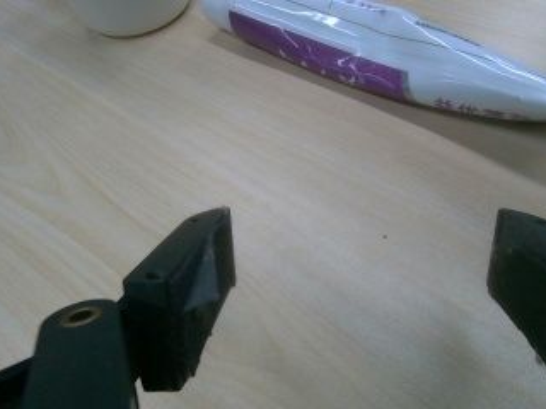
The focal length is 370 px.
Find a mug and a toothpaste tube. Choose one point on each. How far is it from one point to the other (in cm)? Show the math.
Mug: at (118, 17), depth ≈ 21.0 cm
Toothpaste tube: at (360, 41), depth ≈ 17.0 cm
Gap in the image plane ≈ 13.8 cm
Depth gap = 21.0 - 17.0 = 4.0 cm
Total distance = √(gap in the image plane² + depth gap²) = √(13.8² + 4.0²) = 14.4 cm
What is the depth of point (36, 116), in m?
0.195
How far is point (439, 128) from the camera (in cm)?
16.9
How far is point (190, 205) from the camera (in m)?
0.159
